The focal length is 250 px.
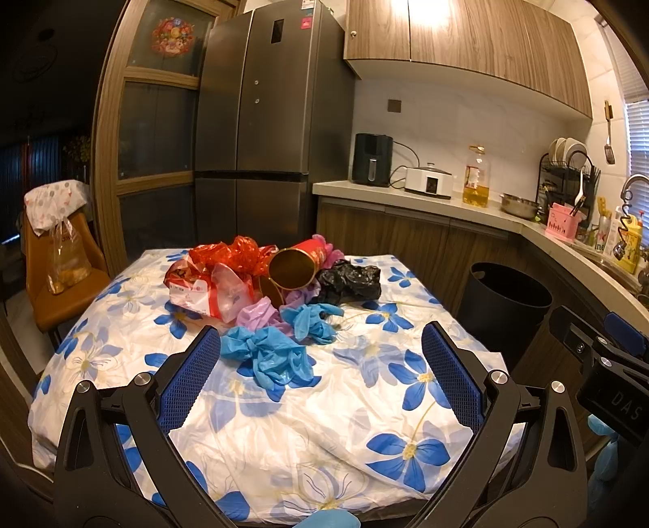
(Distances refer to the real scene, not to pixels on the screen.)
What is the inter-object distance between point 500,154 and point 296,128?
1.27m

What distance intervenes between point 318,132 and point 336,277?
2.953ft

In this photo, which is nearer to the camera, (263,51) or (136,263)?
(136,263)

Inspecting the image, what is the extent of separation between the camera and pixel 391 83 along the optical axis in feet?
4.21

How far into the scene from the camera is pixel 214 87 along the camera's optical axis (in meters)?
1.01

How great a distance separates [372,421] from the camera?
9.55 inches

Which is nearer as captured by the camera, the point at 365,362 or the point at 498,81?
the point at 365,362

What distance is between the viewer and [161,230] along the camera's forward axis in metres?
1.20

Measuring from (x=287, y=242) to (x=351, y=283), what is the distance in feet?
2.47

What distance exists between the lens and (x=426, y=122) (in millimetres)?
1298

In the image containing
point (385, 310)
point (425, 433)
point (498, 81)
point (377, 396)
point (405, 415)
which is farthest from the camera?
point (498, 81)

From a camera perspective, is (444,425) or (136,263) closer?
(444,425)

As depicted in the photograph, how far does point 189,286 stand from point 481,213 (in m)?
1.05

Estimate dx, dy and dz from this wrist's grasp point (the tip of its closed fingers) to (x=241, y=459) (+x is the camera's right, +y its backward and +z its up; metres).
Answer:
(-0.079, -0.042, -0.161)

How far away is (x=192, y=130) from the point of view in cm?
123.0

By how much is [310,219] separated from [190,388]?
3.716 feet

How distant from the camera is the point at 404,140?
1391mm

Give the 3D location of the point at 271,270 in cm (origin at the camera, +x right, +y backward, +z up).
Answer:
(-7.7, -37.7, -1.7)

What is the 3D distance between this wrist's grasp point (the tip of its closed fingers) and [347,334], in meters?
0.26

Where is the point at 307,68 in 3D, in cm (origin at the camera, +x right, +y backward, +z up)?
(-6.1, -82.5, 81.1)

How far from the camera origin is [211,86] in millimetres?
1016

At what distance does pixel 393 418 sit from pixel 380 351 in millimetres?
111

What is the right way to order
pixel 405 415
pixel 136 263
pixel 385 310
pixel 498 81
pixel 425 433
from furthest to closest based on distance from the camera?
pixel 498 81 > pixel 136 263 > pixel 385 310 > pixel 405 415 > pixel 425 433

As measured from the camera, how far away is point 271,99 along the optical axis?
0.93m

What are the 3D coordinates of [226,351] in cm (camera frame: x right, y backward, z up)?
(-11.7, -27.3, -11.3)

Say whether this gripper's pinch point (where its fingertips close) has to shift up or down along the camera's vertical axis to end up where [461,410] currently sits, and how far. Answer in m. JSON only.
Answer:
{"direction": "down", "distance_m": 0.019}

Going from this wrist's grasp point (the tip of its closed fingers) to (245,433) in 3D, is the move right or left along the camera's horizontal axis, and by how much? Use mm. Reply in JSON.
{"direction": "left", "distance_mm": 79}
